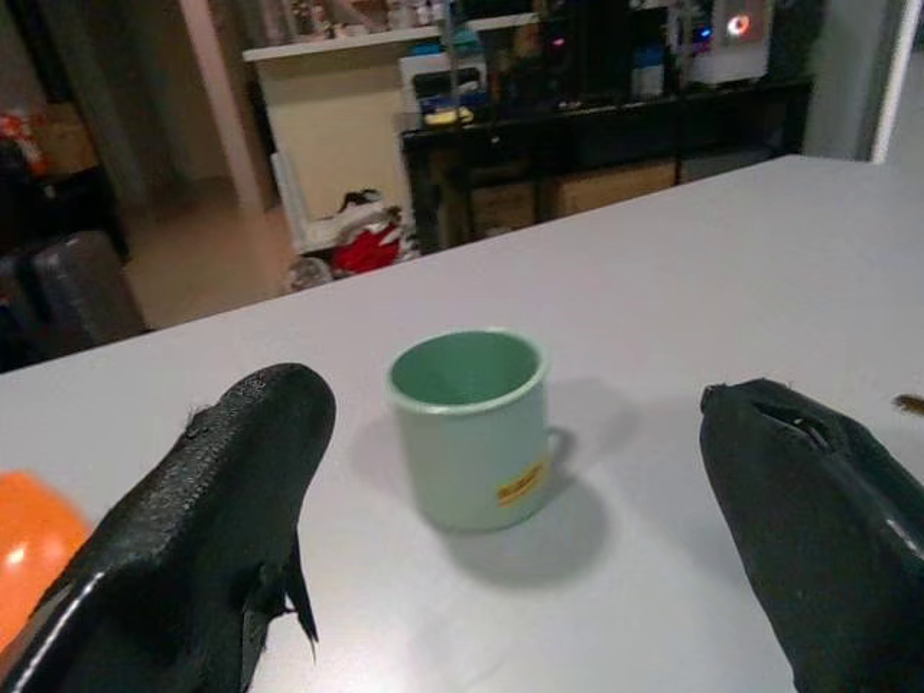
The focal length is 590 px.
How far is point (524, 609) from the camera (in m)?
0.262
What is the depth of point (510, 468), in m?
0.286
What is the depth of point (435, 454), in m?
0.287
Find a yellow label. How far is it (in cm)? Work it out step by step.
Pixel: (521, 484)
Opposite edges: (499, 501), (548, 465)
Span in pixels = sqrt((548 - 499)**2 + (501 - 465)**2) = 61 px
True span ~ 3.2 cm
Depth = focal length * true span / span in pixels = 590 * 3.2 / 61 = 31.0 cm
